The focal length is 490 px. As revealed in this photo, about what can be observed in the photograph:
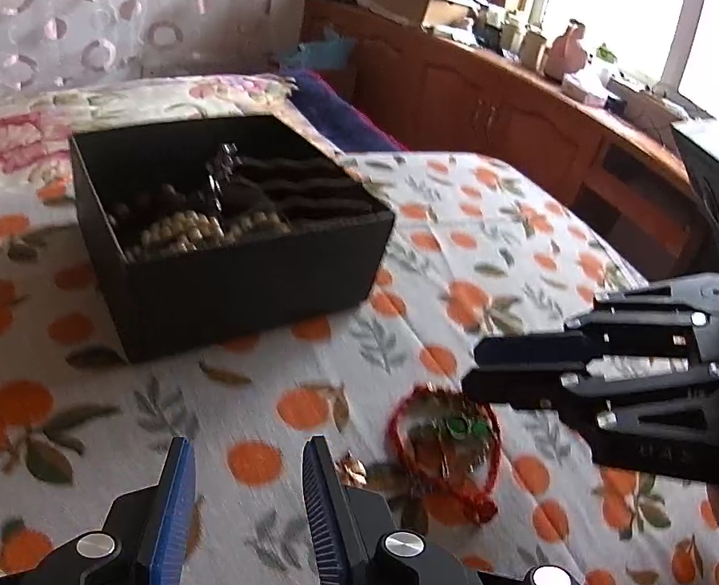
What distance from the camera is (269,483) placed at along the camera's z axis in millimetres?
170

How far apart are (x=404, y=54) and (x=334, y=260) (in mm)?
1726

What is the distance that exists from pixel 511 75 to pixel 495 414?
1432 millimetres

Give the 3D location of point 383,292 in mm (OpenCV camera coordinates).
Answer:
(14, 0, 278)

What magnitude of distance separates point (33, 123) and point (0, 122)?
0.103 meters

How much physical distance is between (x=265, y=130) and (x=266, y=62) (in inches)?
82.15

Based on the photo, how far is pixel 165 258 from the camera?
0.166 m

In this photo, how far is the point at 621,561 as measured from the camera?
0.181m

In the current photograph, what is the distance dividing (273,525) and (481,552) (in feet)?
0.273

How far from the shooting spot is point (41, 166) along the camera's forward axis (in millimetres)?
783

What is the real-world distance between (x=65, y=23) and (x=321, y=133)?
1.257m

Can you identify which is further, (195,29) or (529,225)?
(195,29)

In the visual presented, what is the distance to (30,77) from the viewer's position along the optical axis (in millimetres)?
1519

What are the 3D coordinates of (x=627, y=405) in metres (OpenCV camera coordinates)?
(0.102, 0.038, 0.160)

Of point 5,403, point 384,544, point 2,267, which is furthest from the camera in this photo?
point 2,267

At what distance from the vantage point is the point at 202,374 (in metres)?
0.200

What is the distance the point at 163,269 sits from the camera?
16.7cm

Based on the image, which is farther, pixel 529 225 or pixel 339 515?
pixel 529 225

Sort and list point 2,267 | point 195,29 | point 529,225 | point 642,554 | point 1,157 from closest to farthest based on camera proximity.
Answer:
point 642,554
point 2,267
point 529,225
point 1,157
point 195,29

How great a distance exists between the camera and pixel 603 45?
139.1 centimetres

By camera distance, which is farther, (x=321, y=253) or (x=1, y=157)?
(x=1, y=157)

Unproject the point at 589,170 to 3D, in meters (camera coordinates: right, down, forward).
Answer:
(0.668, -0.346, 1.271)

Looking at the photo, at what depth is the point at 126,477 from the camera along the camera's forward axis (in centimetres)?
15.4
